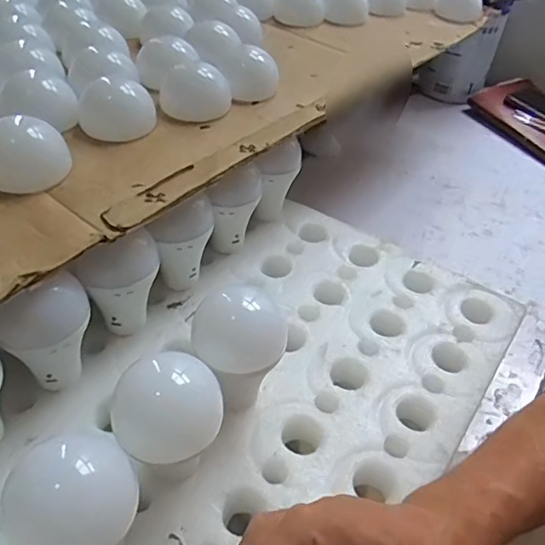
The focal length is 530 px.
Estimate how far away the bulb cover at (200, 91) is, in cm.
50.2
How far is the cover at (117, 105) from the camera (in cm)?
46.8
